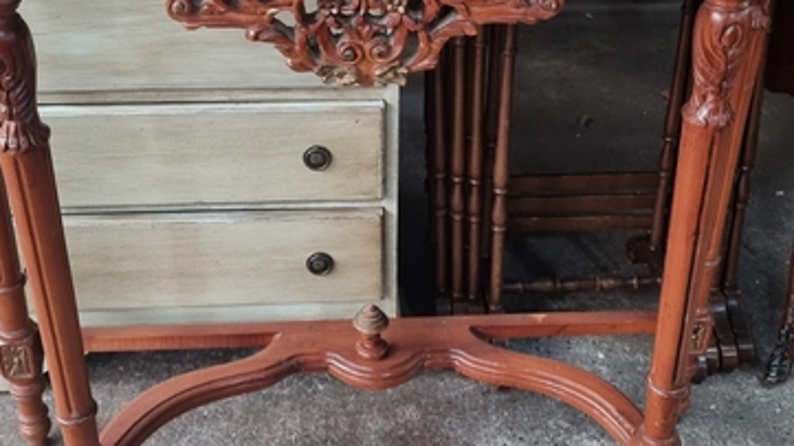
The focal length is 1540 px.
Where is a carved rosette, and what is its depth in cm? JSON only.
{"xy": [366, 14], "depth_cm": 147.6}
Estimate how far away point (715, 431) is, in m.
2.096
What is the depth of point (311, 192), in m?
2.037
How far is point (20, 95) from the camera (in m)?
1.585
